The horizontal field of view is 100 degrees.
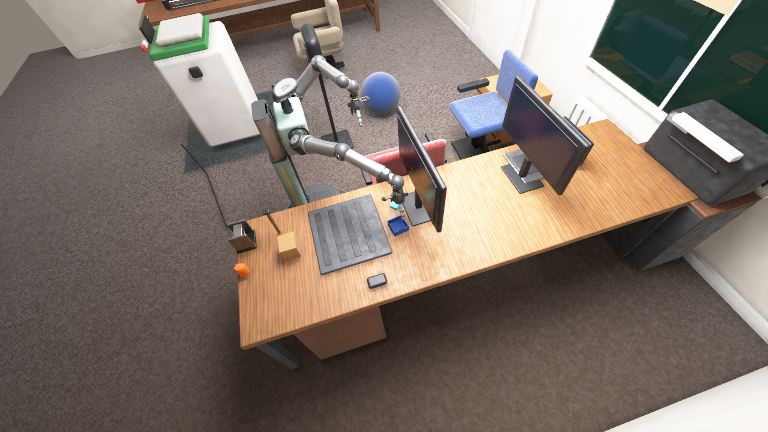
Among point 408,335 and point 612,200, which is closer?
point 612,200

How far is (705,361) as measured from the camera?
2.146 metres

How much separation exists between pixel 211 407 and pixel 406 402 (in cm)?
132.9

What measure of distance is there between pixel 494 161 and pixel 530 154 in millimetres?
333

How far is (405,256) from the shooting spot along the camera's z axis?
1.915m

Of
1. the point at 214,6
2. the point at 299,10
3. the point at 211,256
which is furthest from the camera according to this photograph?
the point at 299,10

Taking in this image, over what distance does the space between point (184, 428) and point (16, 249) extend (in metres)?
2.669

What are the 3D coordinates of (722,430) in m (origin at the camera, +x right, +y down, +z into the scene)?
(1.160, 0.735, 1.114)

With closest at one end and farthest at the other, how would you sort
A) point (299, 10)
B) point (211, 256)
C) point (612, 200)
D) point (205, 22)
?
point (612, 200) < point (211, 256) < point (205, 22) < point (299, 10)

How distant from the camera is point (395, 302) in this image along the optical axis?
254.3cm

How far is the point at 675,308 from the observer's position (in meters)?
2.353

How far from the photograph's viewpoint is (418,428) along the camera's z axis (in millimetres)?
2056

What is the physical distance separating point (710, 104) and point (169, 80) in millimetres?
4202

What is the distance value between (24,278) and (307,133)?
310.6cm

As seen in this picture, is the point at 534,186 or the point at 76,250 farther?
the point at 76,250

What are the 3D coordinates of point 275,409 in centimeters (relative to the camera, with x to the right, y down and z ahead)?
(-72.8, 129.8, 218.0)

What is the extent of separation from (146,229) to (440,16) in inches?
199.61

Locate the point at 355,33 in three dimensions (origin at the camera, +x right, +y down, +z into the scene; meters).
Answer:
(-0.448, -2.871, 5.114)

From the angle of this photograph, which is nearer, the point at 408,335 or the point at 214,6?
the point at 408,335

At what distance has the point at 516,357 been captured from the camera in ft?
7.377

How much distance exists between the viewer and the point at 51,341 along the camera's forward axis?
2.578 meters

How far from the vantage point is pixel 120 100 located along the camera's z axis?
14.852 ft

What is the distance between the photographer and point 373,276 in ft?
5.991
